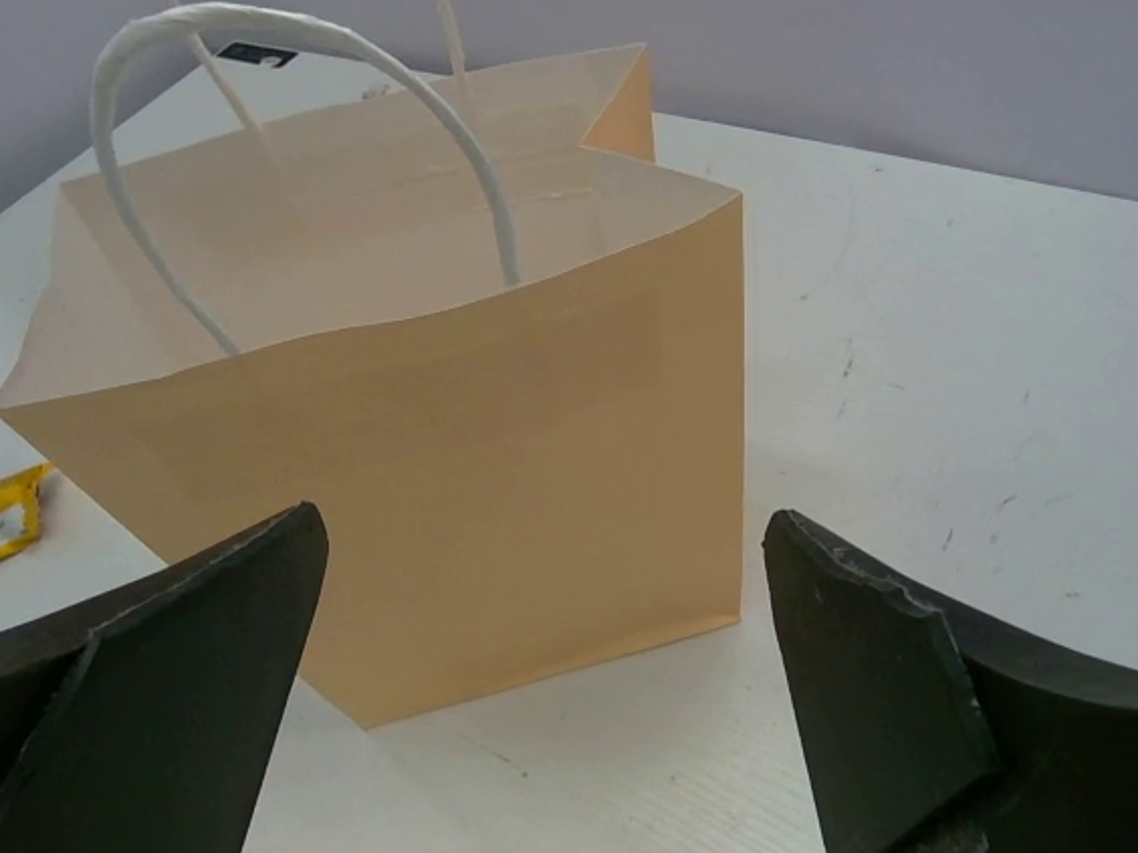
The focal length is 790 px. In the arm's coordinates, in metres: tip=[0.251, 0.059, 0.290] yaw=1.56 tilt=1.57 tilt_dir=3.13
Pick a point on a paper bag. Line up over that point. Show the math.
Paper bag: pixel (517, 456)
Where the gripper would land: (650, 851)
Offset right in the image ≈ -0.026 m
Offset up in the image ≈ 0.080 m
Image right, in the arm's axes = (cos(yaw), sin(yaw)) = (cos(1.56), sin(1.56)) = (0.011, 1.000)
Image up, in the arm's axes = (-sin(yaw), cos(yaw)) = (-1.000, 0.011)
Move = offset right · image right + offset up · image up = -0.026 · (0.011, 1.000) + 0.080 · (-1.000, 0.011) = (-0.080, -0.025) m
Target = tip + move = (0.251, 0.059) + (-0.080, -0.025) = (0.171, 0.034) m
Distance to move = √((-0.080)² + (-0.025)²) = 0.084 m
Already lined up (within 0.02 m)? 0.084 ≥ 0.02, so no
